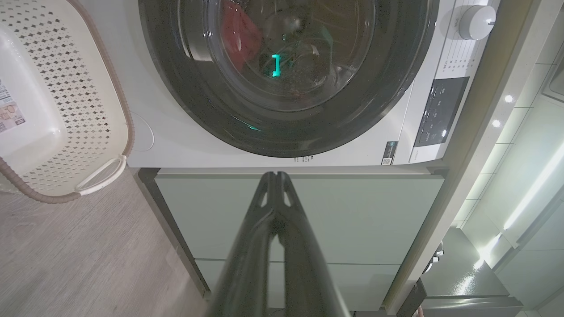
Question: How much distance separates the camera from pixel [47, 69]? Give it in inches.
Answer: 14.9in

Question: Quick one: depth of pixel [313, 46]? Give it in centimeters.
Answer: 40.5cm

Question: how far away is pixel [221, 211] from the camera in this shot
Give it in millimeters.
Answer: 670mm

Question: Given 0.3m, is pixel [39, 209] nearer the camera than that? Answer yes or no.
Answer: No

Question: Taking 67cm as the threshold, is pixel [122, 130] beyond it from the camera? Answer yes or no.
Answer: No

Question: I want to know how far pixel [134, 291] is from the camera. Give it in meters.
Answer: 0.663m

